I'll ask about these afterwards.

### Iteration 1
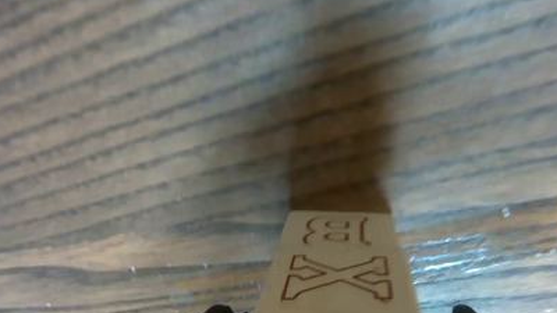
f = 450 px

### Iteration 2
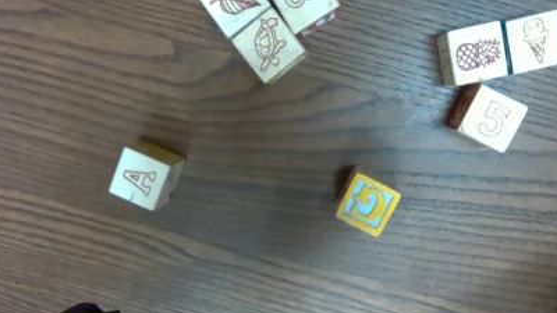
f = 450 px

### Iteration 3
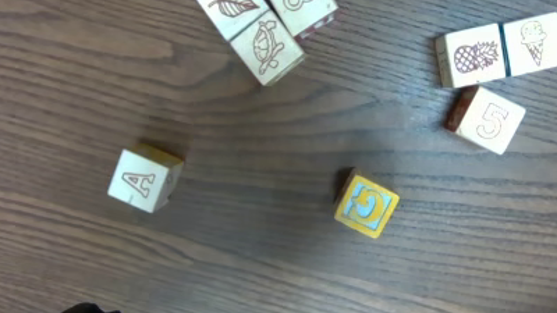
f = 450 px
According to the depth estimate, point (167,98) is 0.299 metres from the camera.
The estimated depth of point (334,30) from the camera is 0.279 metres.
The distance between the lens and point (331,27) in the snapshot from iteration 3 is 0.279 metres.
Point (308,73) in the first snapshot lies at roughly 0.123 metres from the camera.
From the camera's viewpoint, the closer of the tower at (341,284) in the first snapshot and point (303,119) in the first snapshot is the tower at (341,284) in the first snapshot.
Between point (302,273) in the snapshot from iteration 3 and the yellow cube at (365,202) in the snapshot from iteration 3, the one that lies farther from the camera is point (302,273) in the snapshot from iteration 3.
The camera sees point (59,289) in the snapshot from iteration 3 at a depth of 0.329 metres.
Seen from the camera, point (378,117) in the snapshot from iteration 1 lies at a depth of 0.123 metres.
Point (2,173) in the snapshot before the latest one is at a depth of 0.323 metres.
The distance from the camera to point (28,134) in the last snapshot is 0.315 metres.
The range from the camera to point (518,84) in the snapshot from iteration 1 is 0.114 metres.
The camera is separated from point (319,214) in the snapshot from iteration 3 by 0.296 metres.
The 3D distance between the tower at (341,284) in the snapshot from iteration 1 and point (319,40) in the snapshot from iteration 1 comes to 0.063 metres.
